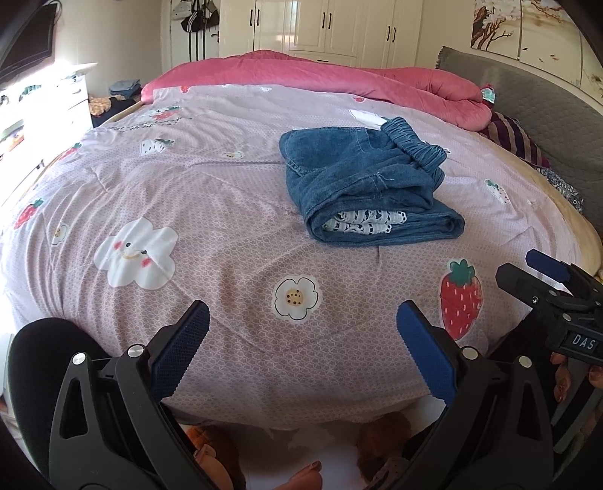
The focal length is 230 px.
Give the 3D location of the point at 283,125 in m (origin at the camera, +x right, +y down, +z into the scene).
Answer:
(-0.032, -0.216, 0.396)

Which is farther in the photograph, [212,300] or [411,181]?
[411,181]

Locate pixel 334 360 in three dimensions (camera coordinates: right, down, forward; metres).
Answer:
(0.023, 0.084, 0.146)

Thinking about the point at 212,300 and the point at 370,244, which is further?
the point at 370,244

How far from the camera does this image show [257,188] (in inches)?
9.59

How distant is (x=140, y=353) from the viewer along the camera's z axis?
6.2cm

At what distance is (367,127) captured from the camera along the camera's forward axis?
0.440 meters

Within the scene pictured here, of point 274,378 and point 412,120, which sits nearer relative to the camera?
point 274,378

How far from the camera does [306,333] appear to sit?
151 mm

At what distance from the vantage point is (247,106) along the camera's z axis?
487mm

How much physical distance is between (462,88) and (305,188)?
1276 mm

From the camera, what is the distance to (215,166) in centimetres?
27.8

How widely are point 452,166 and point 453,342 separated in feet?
1.322

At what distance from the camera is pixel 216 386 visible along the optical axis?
0.134 metres

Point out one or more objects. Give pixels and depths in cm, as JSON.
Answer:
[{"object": "printed flower", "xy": [296, 297], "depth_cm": 16.2}, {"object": "pink quilt", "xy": [251, 74], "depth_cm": 64.7}]

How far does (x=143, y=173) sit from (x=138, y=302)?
20.3cm

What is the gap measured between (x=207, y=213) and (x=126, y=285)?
103 mm

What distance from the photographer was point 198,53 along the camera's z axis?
2189 mm
